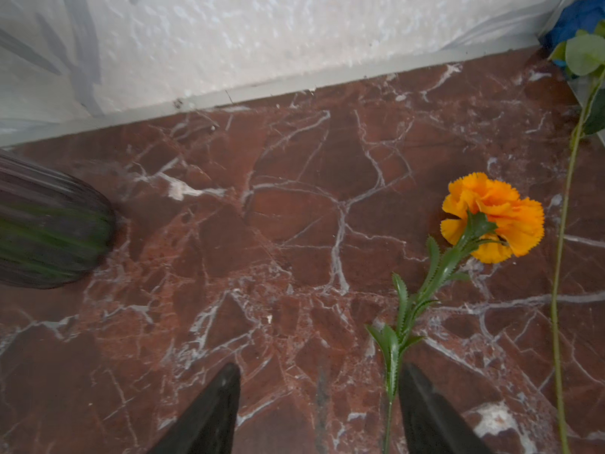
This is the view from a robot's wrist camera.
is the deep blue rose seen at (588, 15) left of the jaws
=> no
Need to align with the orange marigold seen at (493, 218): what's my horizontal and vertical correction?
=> right 5 inches, then up 0 inches
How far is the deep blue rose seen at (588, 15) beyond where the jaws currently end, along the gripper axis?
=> about 10 inches
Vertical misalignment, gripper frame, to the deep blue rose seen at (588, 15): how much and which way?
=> up 6 inches
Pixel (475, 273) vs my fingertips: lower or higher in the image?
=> higher
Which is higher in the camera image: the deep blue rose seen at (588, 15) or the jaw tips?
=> the deep blue rose seen at (588, 15)
